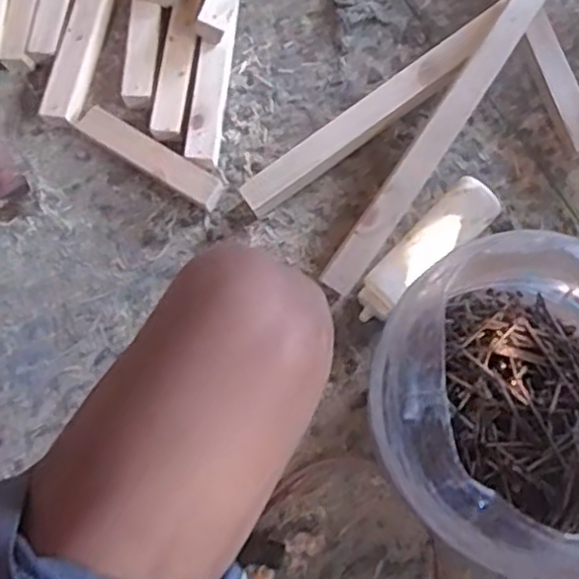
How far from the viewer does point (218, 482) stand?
1.312 feet

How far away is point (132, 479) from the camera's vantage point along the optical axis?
39.3 cm

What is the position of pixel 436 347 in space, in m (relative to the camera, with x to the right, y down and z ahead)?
(0.106, 0.038, 0.498)

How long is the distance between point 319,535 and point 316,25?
61.1 centimetres

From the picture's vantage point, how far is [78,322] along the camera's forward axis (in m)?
0.826

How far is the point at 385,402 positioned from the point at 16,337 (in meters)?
0.493

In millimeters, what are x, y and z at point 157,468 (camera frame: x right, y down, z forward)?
(-68, 91, 393)

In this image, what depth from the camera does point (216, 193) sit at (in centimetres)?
82.2

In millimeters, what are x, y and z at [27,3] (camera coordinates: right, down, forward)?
(-338, -374, 883)

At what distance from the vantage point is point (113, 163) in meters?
0.860

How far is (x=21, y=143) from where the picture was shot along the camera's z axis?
0.868 meters

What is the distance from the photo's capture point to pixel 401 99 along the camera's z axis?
792 millimetres

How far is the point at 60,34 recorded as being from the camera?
2.834ft

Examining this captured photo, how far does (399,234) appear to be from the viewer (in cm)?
80.2
